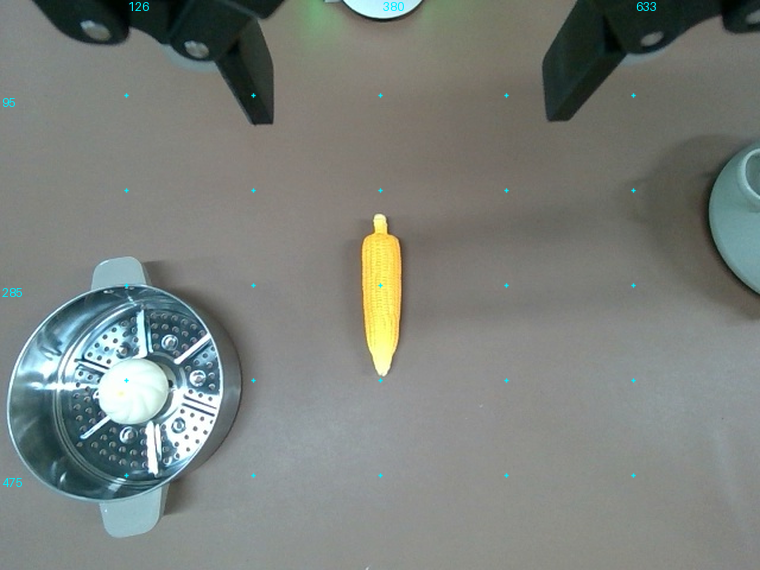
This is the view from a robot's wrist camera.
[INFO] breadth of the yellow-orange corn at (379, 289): 4.9 cm
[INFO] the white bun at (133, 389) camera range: 53.8 cm
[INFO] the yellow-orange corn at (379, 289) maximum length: 21.1 cm
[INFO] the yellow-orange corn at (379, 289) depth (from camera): 57.1 cm
